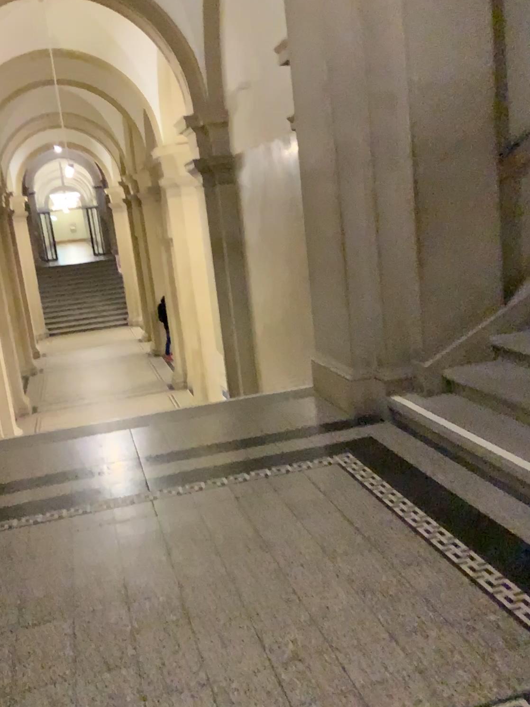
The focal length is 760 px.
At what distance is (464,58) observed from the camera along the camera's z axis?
4328 millimetres

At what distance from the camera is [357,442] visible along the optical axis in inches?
176

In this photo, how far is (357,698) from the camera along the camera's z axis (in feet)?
7.09

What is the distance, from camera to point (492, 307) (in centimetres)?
469

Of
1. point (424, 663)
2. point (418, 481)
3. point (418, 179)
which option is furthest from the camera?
point (418, 179)

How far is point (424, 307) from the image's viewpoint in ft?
14.9

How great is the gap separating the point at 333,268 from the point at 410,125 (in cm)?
100

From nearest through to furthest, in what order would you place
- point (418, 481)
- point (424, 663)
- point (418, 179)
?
point (424, 663), point (418, 481), point (418, 179)

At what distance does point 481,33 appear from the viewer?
171 inches

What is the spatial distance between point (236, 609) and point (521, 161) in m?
3.37

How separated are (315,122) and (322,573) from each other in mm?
2960

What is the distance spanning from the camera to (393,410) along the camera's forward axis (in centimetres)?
453

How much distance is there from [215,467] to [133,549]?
3.46 feet

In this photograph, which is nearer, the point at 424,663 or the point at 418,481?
the point at 424,663

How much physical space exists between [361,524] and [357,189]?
2.13 meters

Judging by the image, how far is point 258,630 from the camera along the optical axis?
2.56 m

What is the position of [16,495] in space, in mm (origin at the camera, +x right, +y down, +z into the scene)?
(-1379, 789, 4164)

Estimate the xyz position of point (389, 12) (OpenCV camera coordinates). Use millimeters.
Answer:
(702, -1923, 4300)

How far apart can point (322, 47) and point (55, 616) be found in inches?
137

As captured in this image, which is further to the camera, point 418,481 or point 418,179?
point 418,179

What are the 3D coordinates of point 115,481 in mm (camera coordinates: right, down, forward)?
(-842, 723, 4246)

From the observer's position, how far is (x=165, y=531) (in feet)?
11.4
